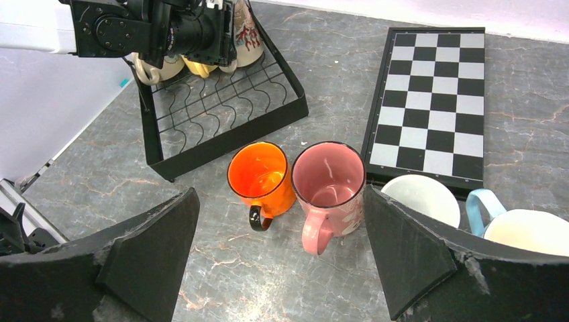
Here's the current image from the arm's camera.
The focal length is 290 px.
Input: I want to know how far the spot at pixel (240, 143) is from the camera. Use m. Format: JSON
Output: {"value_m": 0.501}
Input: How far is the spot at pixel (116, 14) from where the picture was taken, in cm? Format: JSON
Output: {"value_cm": 30.9}
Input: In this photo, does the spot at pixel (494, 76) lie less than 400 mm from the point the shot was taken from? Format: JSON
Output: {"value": false}
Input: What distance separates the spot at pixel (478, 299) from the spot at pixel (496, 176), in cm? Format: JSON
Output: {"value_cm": 42.6}
